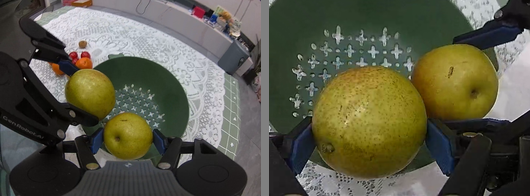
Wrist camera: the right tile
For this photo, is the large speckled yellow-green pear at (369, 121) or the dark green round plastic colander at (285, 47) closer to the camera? the large speckled yellow-green pear
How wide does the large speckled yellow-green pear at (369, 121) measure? around 2.2 inches
